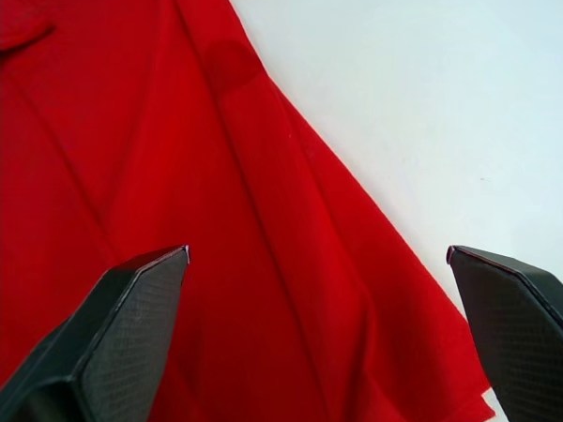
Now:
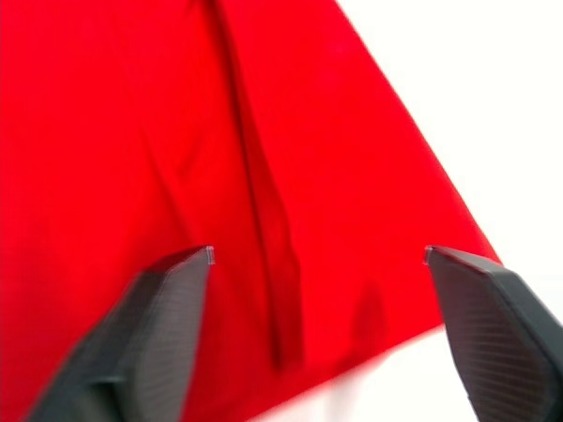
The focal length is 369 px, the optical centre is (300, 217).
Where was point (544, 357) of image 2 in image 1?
on the gripper
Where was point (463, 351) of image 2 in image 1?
on the gripper
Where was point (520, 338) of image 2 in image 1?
on the gripper
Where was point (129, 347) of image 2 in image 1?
on the gripper
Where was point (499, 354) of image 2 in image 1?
on the gripper
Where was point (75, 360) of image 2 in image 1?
on the gripper
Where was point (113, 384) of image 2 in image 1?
on the gripper
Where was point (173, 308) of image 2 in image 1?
on the gripper
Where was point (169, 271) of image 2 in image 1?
on the gripper
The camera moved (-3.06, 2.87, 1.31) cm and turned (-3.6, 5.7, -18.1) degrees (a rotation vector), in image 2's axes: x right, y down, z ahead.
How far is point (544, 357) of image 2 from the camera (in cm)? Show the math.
Match in image 1: it moves with the camera, so can't triangulate
Depth: about 5.8 cm
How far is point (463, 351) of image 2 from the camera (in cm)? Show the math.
Match in image 1: it moves with the camera, so can't triangulate
Depth: about 8.1 cm
